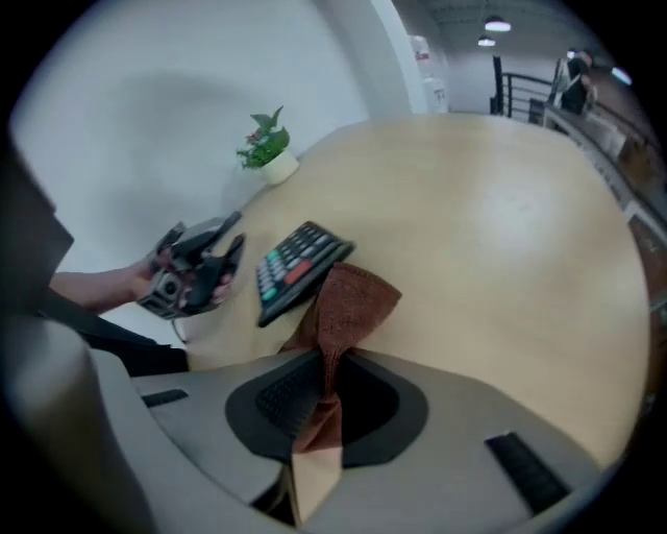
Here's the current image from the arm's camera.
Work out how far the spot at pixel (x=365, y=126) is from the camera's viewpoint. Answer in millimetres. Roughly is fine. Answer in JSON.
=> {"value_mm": 515}
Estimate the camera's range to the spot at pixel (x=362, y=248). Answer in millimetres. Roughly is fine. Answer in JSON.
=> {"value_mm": 195}
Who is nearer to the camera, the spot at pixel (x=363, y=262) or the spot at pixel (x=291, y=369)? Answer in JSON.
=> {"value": "spot at pixel (x=291, y=369)"}
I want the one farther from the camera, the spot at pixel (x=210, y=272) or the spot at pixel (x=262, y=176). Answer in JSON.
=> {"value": "spot at pixel (x=262, y=176)"}
